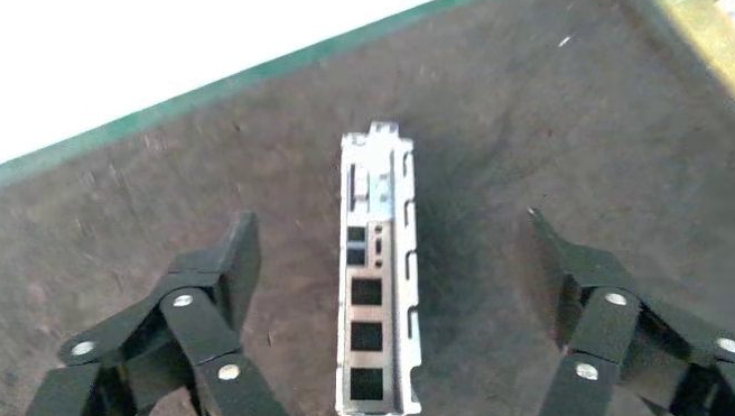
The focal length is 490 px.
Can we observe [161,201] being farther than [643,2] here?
No

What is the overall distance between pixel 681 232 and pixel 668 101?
82 mm

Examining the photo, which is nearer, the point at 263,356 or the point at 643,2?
the point at 263,356

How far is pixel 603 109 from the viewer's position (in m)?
0.29

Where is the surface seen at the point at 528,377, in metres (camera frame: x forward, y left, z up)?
(0.236, -0.078, -0.082)

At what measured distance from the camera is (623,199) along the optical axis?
27.4cm

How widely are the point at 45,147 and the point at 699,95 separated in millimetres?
369

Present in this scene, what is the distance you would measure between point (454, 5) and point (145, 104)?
18.7cm

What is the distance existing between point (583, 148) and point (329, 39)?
15.7cm

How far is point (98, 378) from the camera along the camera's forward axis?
0.09 meters

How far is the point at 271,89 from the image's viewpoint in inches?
10.09

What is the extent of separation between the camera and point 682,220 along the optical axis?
276 mm

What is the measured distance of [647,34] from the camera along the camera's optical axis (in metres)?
0.31

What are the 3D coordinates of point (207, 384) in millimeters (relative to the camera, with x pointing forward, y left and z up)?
(86, 29, -31)

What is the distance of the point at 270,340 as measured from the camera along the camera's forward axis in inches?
8.70

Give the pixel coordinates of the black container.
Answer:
[611, 148]

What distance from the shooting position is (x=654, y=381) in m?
0.11
